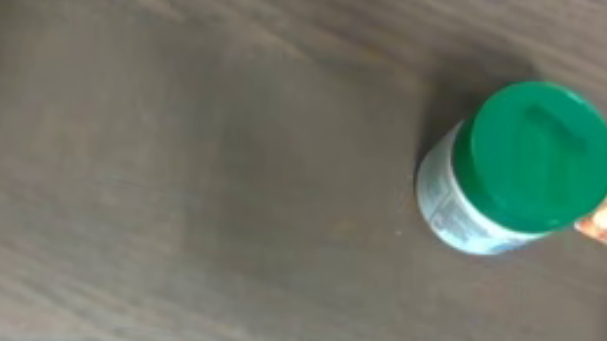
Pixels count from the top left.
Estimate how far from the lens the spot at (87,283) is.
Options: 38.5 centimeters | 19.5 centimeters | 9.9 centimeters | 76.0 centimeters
38.5 centimeters

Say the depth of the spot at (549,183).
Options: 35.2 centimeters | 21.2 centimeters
35.2 centimeters

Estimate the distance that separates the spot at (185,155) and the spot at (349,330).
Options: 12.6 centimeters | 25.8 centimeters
12.6 centimeters

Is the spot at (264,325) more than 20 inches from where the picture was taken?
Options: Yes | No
No

